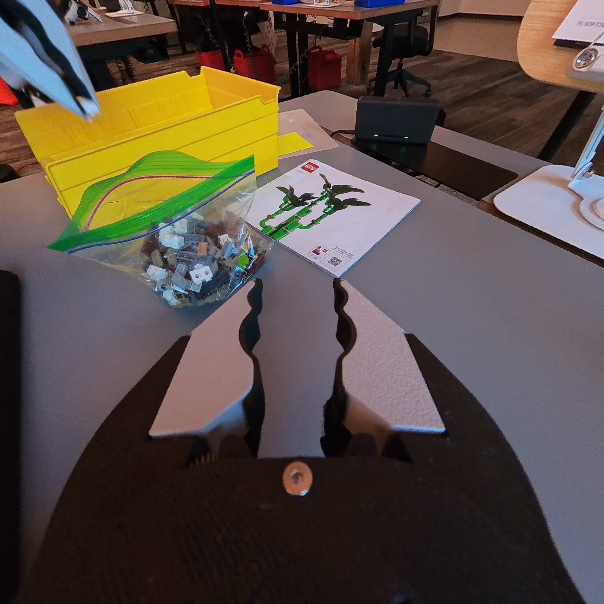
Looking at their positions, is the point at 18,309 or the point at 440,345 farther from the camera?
the point at 18,309

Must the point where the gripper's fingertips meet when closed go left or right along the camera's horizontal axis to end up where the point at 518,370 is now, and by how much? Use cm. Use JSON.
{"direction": "right", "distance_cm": 16.8}

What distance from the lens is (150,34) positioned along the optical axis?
109.4 centimetres

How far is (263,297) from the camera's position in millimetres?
253

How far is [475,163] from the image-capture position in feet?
1.267

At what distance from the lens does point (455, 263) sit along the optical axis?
10.43 inches

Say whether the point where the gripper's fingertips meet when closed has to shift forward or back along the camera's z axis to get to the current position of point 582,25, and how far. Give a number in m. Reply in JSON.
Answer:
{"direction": "forward", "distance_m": 0.048}

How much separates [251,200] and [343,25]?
90.07 inches

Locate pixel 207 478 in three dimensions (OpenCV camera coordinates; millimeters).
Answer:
(-19, 35, 50)

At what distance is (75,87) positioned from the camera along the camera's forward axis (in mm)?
228

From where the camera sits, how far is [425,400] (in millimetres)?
69

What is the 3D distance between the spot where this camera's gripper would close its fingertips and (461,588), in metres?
0.131

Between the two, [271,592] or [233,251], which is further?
[233,251]

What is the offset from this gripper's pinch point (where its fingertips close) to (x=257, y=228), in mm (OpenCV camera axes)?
(-55, -79, 165)

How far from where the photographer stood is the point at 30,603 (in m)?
0.039

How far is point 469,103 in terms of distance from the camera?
243.2 centimetres

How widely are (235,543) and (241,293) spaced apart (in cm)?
9.0

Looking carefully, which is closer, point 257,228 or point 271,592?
point 271,592

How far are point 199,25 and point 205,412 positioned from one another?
504.3cm

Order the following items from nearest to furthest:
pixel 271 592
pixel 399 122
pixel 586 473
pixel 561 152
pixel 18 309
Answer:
1. pixel 271 592
2. pixel 586 473
3. pixel 18 309
4. pixel 399 122
5. pixel 561 152

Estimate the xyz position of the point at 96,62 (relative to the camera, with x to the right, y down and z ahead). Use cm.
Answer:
(-89.6, -104.4, 110.6)

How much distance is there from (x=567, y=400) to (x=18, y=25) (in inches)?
20.76

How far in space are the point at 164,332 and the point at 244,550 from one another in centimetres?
22.7

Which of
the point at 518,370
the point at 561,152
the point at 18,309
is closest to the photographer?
the point at 518,370

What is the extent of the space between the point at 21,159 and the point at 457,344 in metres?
3.467

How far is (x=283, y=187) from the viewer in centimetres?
37.2

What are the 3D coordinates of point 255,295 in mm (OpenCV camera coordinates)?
(-22, -3, 122)
